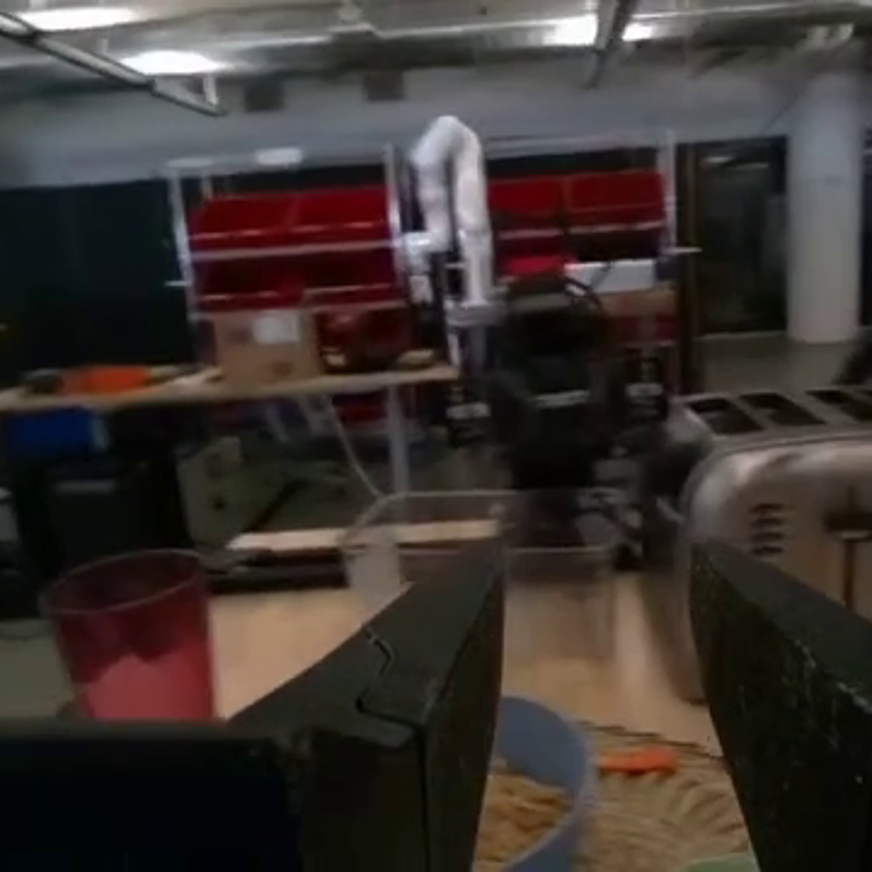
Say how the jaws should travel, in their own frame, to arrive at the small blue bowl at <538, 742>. Looks like 1.2 cm left, 24.6 cm down and 25.1 cm forward.
